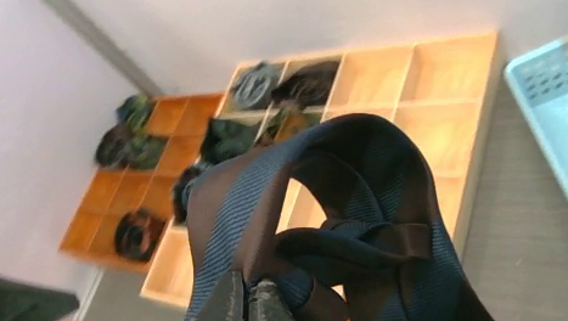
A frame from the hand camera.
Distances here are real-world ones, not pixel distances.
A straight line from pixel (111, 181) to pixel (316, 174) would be 84.6 cm long.
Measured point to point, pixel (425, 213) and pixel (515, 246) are 45.5 cm apart.
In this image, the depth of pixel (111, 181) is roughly 98.5 cm.
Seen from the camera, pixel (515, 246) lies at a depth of 59.9 cm.
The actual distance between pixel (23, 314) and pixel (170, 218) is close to 41.5 cm.
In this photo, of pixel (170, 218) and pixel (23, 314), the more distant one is pixel (170, 218).
